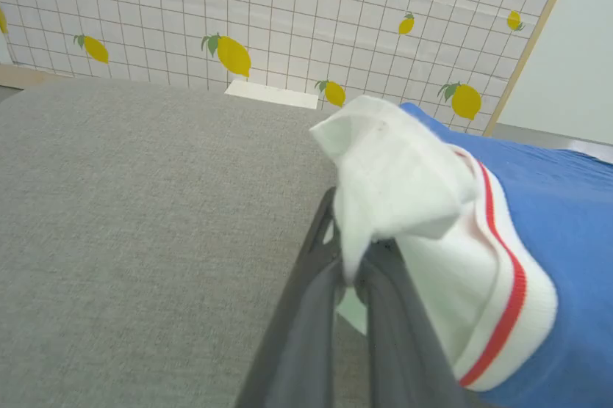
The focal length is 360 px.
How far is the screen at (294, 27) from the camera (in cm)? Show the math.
True span ≈ 126.2 cm
Opposite edges: (8, 27), (541, 27)
Span in the image = 541 - 8 = 533 px
Depth = focal length · true span / span in the image = 360 · 126.2 / 533 = 85.2 cm
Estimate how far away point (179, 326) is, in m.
0.18
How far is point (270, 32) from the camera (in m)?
0.83
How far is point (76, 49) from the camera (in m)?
0.87
